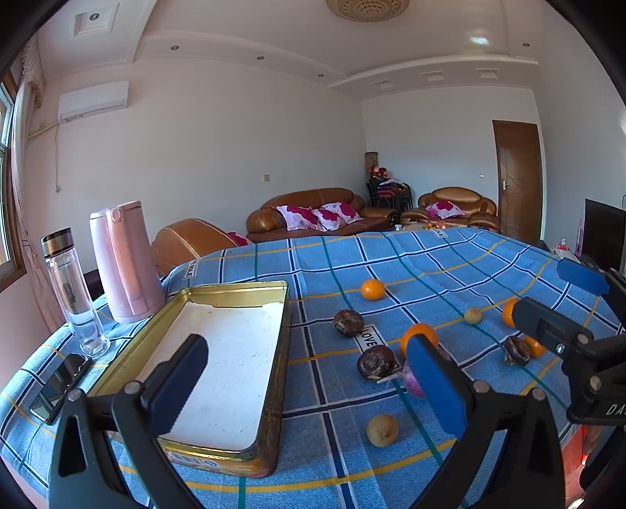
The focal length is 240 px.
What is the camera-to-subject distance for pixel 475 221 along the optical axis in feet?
8.737

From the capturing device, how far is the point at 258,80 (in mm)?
2456

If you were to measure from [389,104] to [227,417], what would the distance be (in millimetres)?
5041

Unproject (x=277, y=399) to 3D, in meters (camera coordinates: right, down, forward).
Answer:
(-0.025, 0.116, 0.188)

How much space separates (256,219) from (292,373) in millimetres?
2599

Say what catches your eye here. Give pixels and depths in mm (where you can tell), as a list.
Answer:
- gold tin tray (278, 352): 222 mm
- clear bottle (74, 292)
- black phone (59, 386)
- pink kettle (123, 260): 309 mm

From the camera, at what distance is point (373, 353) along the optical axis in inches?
9.06

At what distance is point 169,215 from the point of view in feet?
7.062

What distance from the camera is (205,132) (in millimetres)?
2208

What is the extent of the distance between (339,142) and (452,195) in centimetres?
211.1

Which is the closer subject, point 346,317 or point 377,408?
point 377,408

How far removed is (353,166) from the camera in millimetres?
4066

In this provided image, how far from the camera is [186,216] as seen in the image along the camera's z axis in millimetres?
2299

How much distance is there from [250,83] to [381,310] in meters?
3.324

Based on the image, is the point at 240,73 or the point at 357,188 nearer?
the point at 240,73

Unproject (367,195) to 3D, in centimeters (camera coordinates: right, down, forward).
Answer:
(117.3, -139.4, 435.0)

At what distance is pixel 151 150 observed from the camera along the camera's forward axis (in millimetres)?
1843

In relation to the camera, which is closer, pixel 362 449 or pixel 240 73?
pixel 362 449
